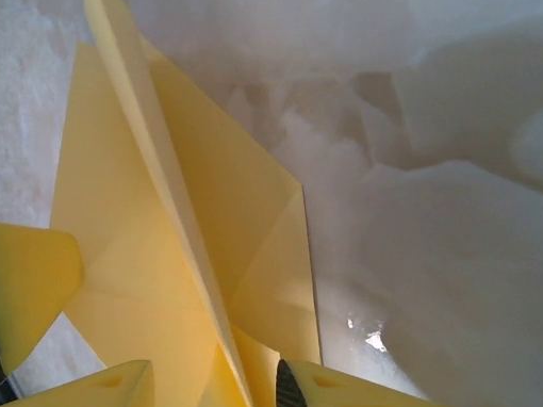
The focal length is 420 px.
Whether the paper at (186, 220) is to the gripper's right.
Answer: No.
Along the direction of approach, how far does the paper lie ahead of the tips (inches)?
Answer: About 2.4 in.
